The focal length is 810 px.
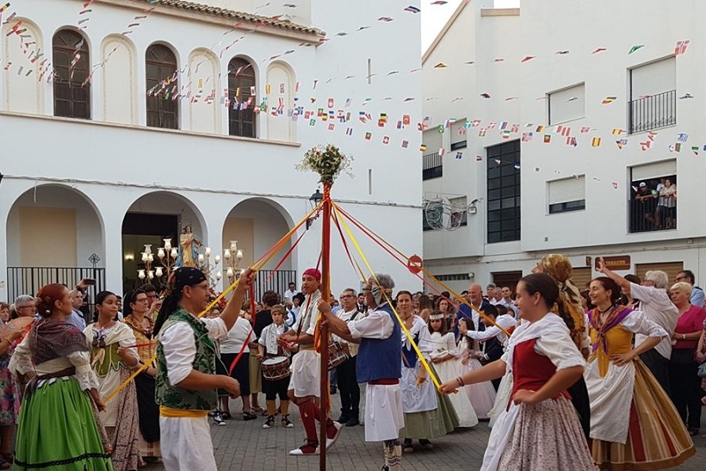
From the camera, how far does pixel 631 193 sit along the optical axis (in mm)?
23531

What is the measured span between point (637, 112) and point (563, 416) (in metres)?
19.8

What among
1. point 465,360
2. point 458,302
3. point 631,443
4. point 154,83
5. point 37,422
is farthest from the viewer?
point 154,83

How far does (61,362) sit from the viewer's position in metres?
6.54

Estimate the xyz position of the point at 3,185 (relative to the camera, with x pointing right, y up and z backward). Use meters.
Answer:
(-8.43, 1.20, -19.61)

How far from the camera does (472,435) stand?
10.9m

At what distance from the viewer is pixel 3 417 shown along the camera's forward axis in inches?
349

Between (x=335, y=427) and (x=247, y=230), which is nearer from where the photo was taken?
(x=335, y=427)

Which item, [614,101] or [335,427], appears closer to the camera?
[335,427]

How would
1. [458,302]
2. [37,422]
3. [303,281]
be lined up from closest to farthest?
[37,422]
[303,281]
[458,302]

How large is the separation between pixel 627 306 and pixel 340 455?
12.6 feet

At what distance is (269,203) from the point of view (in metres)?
24.8

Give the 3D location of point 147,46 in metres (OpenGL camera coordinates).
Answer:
(-5.52, 5.10, -21.91)

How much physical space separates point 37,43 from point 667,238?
56.8 ft

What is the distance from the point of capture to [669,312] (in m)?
8.44

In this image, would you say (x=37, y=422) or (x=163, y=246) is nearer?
(x=37, y=422)

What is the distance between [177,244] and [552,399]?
20462 millimetres

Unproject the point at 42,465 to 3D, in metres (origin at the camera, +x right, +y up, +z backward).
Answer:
(-2.43, -1.80, -6.38)

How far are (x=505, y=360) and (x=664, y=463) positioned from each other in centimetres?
324

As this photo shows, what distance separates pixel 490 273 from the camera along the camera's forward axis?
28.9 meters

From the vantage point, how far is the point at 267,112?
24.0 metres

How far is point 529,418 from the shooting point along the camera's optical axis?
16.6 ft

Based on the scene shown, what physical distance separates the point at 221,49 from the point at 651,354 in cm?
1633
